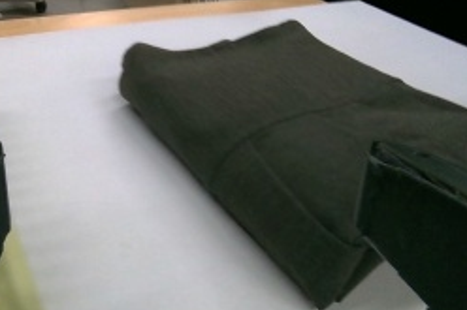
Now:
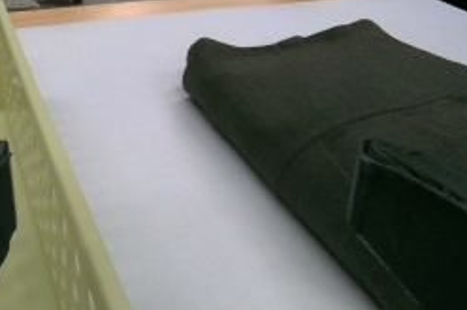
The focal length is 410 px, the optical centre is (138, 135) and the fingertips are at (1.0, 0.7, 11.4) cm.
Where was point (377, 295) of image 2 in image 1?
[302, 283]
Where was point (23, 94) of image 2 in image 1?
out of view
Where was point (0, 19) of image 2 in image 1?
out of view
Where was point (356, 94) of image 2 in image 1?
[281, 96]
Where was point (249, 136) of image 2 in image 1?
[184, 138]
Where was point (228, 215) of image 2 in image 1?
[168, 220]
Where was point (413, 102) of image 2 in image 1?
[329, 104]
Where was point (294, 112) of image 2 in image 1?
[224, 114]
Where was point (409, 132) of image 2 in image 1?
[326, 132]
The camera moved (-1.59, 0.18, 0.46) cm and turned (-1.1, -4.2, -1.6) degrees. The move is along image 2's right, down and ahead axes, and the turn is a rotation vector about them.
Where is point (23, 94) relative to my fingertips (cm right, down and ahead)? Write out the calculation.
Match in image 1: out of view, so can't triangulate
Depth ≈ 18.6 cm
Right of the camera = (x - centre x) · depth / focal length = (23 - 138) · 18.6 / 410 = -5.2 cm
Down from the camera = (y - centre y) · depth / focal length = (94 - 135) · 18.6 / 410 = -1.9 cm
From the fingertips = (right, down, depth) - fingertips = (-5.2, -1.9, 18.6) - (1.0, 0.7, 11.4) = (-6.2, -2.6, 7.2) cm
Between the fingers? no
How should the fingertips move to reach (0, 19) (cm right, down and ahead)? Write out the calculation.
Match in image 1: out of view, so can't triangulate
Depth ≈ 23.8 cm
Right of the camera = (x - centre x) · depth / focal length = (0 - 138) · 23.8 / 410 = -8.0 cm
Down from the camera = (y - centre y) · depth / focal length = (19 - 135) · 23.8 / 410 = -6.7 cm
From the fingertips = (right, down, depth) - fingertips = (-8.0, -6.7, 23.8) - (1.0, 0.7, 11.4) = (-9.0, -7.4, 12.4) cm
Between the fingers? no
